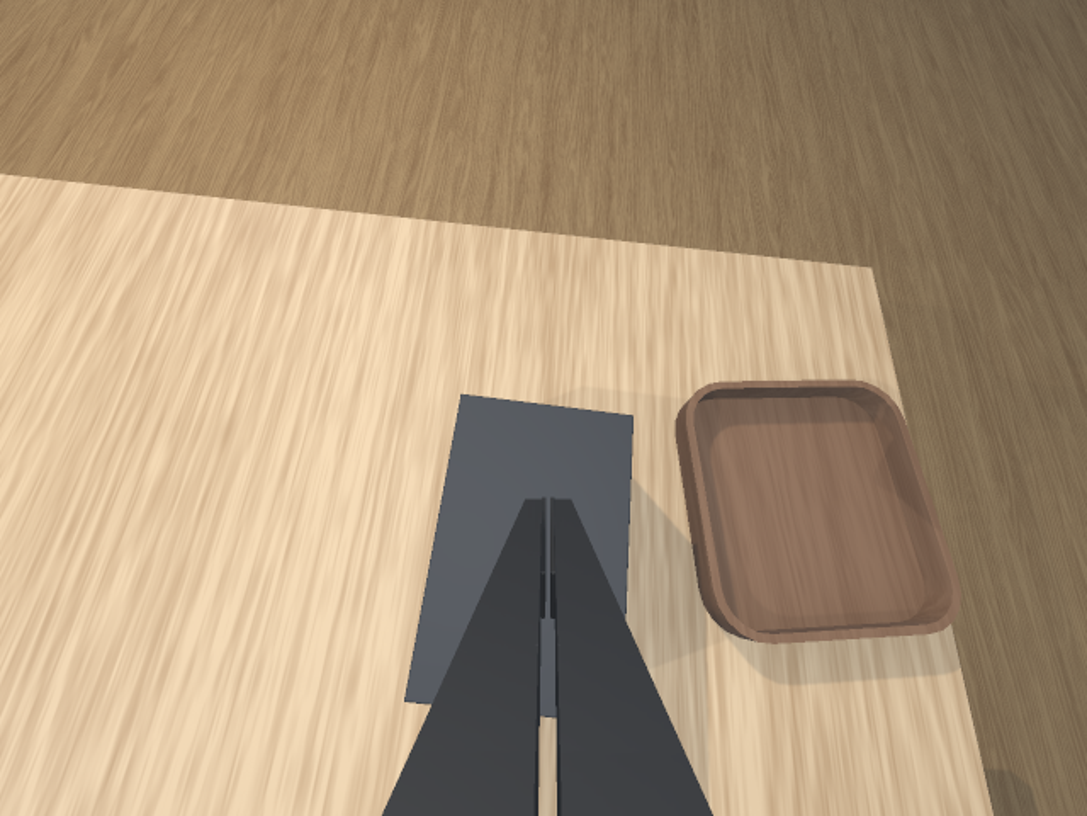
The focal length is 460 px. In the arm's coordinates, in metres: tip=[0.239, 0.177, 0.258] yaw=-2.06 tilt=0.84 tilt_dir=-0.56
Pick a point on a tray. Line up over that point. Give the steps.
Tray: pixel (811, 514)
Going straight down, the gripper lands at: (525, 554)
Offset right in the picture: about 0.227 m
Offset up in the picture: about 0.037 m
Picture right, in the arm's axes = (cos(yaw), sin(yaw)) = (cos(-2.06), sin(-2.06)) = (-0.470, -0.883)
Picture up, in the arm's axes = (-sin(yaw), cos(yaw)) = (0.883, -0.470)
Move = offset right * picture right + offset up * picture up = 0.227 * (-0.470, -0.883) + 0.037 * (0.883, -0.470) = (-0.074, -0.218) m
Goal = tip + move = (0.239, 0.177) + (-0.074, -0.218) = (0.165, -0.041) m
Distance to move = sqrt((-0.074)^2 + (-0.218)^2) = 0.230 m
Lined up before the move (within 0.02 m)? 0.230 >= 0.02, so no
